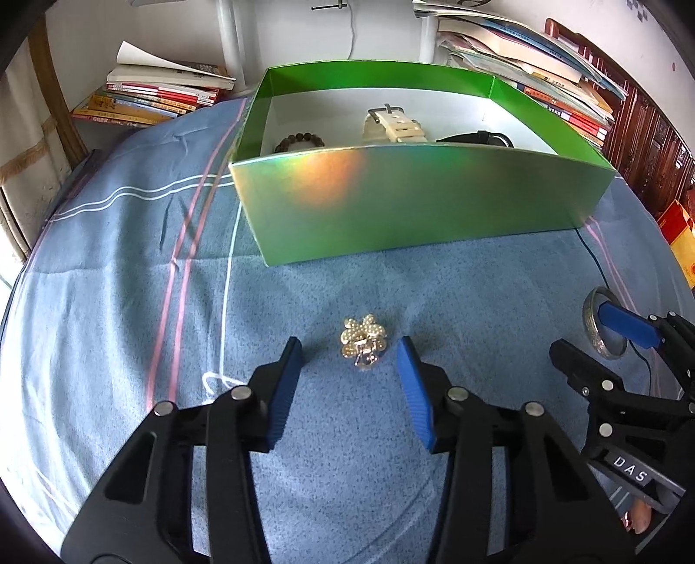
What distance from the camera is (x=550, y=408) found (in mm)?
102

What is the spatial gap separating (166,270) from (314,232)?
111 millimetres

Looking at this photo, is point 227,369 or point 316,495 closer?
point 316,495

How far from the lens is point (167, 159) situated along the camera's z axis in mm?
242

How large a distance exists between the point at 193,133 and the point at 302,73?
171 millimetres

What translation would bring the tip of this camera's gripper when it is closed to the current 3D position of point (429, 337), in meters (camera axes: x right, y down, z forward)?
(0.043, -0.003, 0.001)

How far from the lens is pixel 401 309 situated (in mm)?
140

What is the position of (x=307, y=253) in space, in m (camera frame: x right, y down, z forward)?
(-0.022, -0.012, 0.149)

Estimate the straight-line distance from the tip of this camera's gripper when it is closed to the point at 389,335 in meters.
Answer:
0.022

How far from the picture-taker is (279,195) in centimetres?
11.1

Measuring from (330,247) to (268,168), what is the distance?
6.1 cm

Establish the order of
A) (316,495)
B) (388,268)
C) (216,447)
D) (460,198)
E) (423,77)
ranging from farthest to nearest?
(423,77)
(388,268)
(460,198)
(316,495)
(216,447)

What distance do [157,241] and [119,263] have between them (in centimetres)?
3.9

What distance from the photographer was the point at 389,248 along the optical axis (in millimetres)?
157

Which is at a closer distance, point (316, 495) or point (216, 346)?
point (316, 495)

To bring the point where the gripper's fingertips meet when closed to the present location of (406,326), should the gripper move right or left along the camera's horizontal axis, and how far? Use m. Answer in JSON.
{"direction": "right", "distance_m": 0.031}

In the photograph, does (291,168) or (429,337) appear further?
(429,337)

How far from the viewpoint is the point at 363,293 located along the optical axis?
146 mm

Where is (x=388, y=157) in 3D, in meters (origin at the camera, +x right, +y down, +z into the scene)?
(0.017, -0.049, 0.103)

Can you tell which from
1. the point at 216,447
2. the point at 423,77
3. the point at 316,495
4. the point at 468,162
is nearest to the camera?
the point at 216,447

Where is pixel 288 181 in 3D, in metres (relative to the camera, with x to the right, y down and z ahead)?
(-0.025, -0.040, 0.105)

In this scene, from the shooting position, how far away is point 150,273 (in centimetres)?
15.3

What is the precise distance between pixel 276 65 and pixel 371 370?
0.553 m

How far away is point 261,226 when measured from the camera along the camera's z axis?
4.93 inches

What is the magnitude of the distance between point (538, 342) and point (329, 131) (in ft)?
0.853

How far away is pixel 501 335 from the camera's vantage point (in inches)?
5.11

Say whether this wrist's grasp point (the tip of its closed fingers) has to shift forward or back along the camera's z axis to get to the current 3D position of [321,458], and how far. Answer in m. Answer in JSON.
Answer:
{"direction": "back", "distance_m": 0.032}
